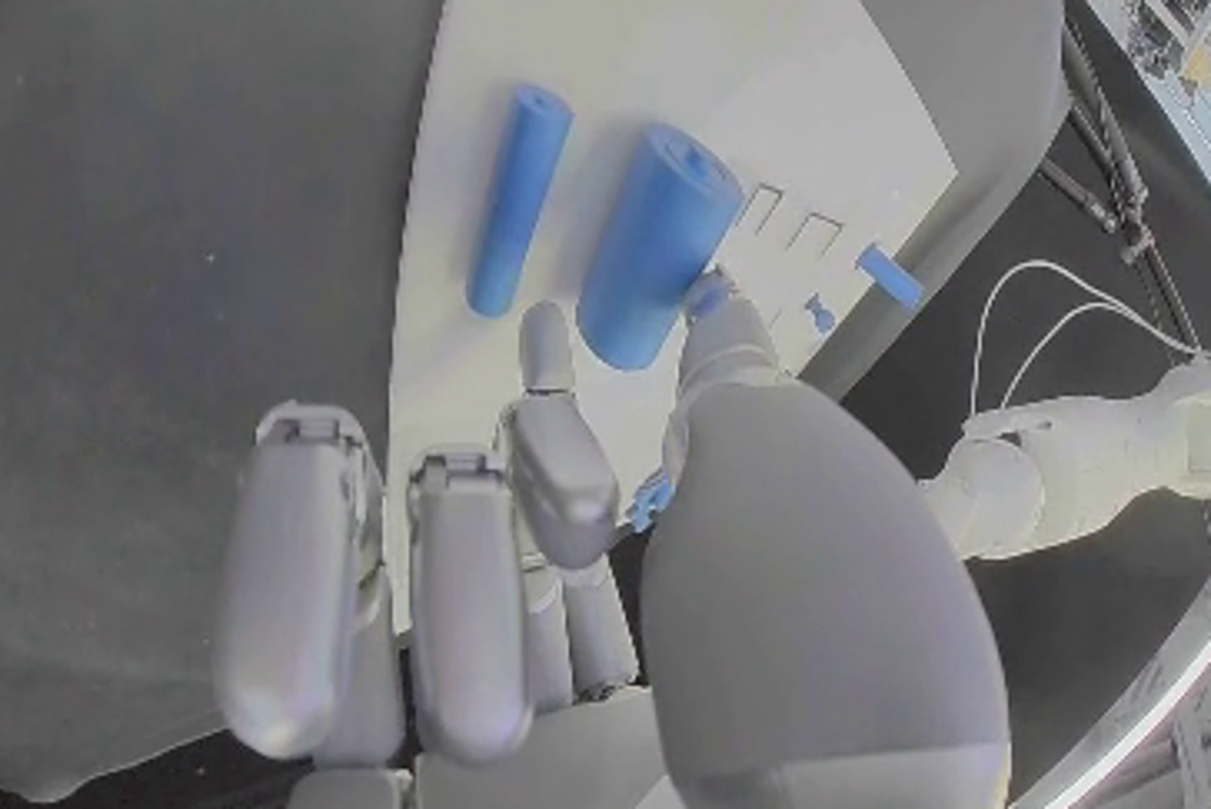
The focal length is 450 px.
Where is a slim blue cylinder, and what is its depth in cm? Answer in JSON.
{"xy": [537, 131], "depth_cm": 8.6}
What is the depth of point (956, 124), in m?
0.237
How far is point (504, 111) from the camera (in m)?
0.092
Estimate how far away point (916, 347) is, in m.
0.707
